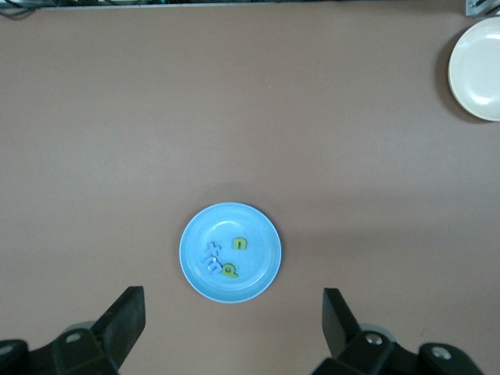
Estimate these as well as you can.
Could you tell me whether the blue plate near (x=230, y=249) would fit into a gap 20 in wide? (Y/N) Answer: Y
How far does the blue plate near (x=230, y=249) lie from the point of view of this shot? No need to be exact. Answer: ~24 in
